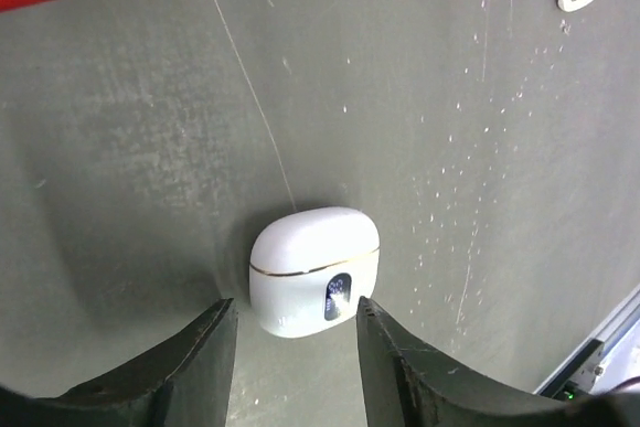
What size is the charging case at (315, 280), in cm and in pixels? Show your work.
True size ≈ 4.4 cm
Endpoints: (308, 210), (321, 331)
Size in pixels = √((321 - 308)² + (331 - 210)²) = 122 px
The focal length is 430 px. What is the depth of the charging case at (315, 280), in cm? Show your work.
Depth = focal length × true size / size in pixels = 430 × 4.4 / 122 = 15.5 cm
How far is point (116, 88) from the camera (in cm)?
11.0
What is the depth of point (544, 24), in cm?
22.3
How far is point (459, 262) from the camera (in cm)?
24.4
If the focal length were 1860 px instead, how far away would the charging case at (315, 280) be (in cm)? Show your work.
Depth = focal length × true size / size in pixels = 1860 × 4.4 / 122 = 67.1 cm
